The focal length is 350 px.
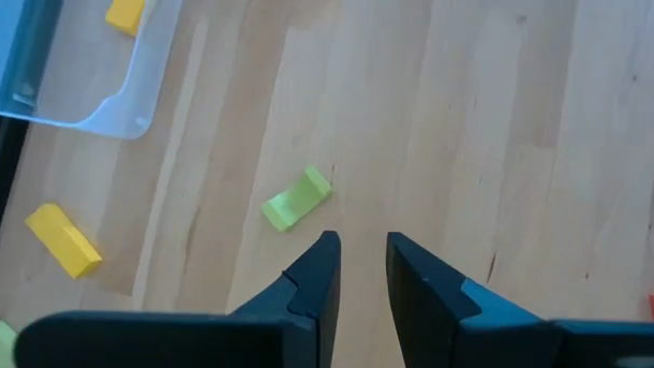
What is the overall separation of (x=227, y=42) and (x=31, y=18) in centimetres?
19.5

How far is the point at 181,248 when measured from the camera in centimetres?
33.5

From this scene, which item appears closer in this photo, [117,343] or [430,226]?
[117,343]

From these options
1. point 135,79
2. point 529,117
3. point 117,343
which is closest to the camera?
point 117,343

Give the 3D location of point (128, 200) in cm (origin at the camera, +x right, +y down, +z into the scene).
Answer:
(-19.6, 1.6, 34.2)

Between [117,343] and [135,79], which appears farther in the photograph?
[135,79]

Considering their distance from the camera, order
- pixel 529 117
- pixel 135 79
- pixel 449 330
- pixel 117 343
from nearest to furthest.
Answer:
1. pixel 117 343
2. pixel 449 330
3. pixel 135 79
4. pixel 529 117

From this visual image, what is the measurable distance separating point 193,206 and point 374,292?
192 millimetres

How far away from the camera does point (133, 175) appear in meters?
0.344

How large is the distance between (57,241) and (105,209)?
1.92 inches

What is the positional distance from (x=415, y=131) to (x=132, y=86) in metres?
0.260

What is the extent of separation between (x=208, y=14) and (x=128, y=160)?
0.170 meters

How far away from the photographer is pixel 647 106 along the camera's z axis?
33.2 centimetres

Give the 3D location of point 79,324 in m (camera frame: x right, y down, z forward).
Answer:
(-0.025, 0.014, 0.035)

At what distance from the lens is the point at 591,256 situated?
12.53 inches

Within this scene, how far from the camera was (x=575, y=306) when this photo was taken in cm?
31.4

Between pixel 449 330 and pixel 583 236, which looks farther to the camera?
pixel 583 236

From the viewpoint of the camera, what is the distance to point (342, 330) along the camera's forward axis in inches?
12.60

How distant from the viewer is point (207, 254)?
333 mm

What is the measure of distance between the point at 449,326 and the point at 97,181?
14.96 inches

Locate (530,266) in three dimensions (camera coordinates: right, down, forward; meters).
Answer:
(0.190, 0.077, 0.320)

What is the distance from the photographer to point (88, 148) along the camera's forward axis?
0.349m

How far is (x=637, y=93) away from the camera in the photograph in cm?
33.4
